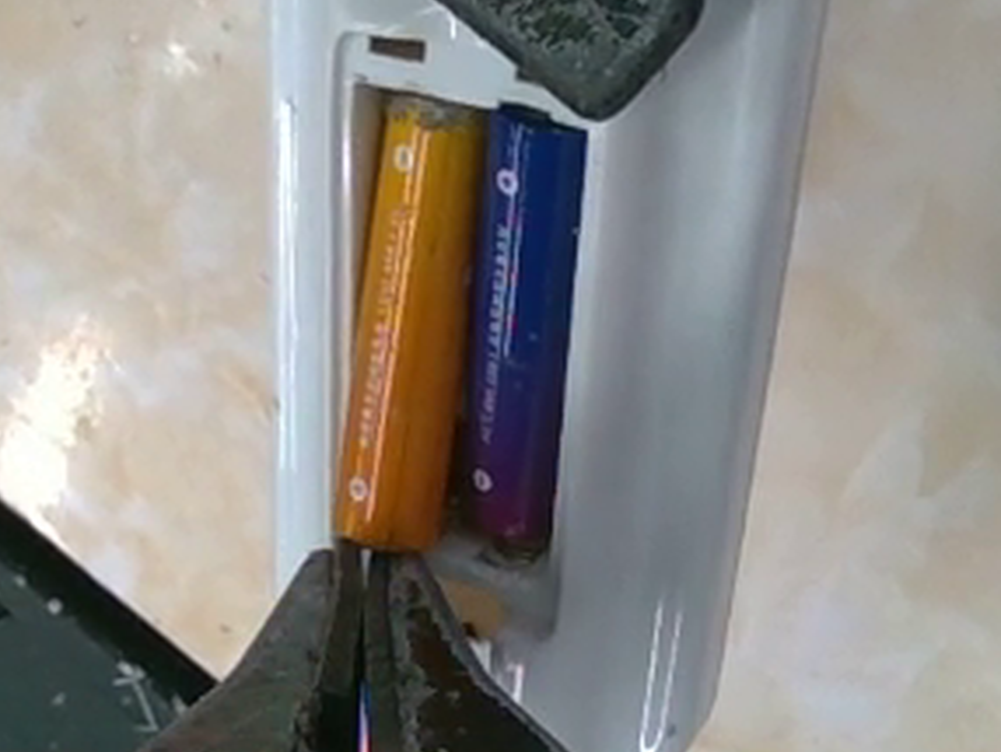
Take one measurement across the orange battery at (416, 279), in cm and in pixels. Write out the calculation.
Real size: about 4.0 cm
Opposite edges: (389, 546), (434, 104)
Size in pixels = sqrt((434 - 389)^2 + (546 - 104)^2) = 444 px
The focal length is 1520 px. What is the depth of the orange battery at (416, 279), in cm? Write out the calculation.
Distance = focal length * real size / size in pixels = 1520 * 4.0 / 444 = 13.7 cm
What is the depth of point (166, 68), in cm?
28.1
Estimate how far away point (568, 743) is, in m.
0.148
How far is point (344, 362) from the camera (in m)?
0.140
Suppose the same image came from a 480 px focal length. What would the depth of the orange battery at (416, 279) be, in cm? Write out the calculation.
Distance = focal length * real size / size in pixels = 480 * 4.0 / 444 = 4.3 cm
